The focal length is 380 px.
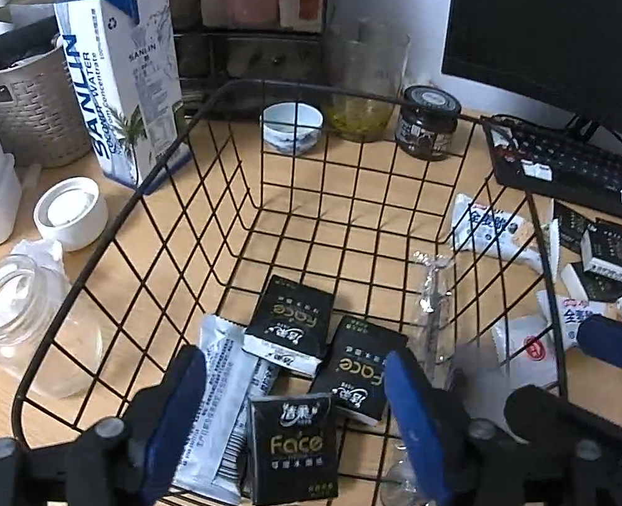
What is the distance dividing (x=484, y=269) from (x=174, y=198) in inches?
11.56

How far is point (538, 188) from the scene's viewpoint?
1.246 ft

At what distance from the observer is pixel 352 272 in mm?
304

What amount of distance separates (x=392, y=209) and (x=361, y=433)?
0.207 metres

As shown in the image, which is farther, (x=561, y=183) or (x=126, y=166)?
(x=561, y=183)

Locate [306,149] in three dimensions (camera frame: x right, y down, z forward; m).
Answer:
(-0.004, -0.108, 0.391)

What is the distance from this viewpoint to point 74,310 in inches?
10.35

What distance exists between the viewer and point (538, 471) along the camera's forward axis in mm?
64

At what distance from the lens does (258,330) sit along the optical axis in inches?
8.75

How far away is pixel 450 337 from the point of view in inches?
10.70

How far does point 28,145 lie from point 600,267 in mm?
602

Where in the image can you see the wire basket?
(173, 153)

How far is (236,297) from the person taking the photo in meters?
0.284

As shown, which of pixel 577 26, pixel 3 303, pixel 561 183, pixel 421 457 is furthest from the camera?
pixel 561 183

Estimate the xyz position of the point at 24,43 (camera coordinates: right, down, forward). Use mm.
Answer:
(-292, -218, 267)

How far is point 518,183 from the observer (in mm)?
381

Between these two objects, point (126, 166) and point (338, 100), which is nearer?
point (126, 166)

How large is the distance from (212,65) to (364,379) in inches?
14.00
